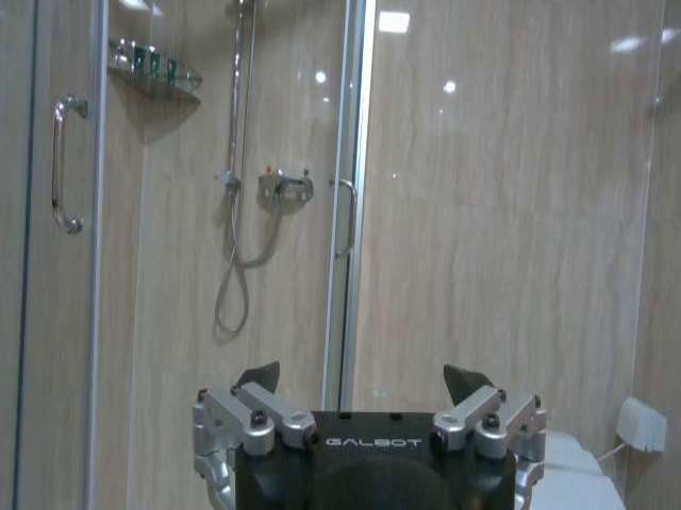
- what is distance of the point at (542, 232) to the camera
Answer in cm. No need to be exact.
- 136 centimetres
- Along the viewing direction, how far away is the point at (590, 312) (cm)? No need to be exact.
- 136 centimetres
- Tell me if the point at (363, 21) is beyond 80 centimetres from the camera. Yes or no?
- Yes
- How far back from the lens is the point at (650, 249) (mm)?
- 1317 millimetres
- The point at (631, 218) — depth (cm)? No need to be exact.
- 135 centimetres
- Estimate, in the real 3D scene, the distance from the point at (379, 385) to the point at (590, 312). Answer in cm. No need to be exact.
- 85 centimetres
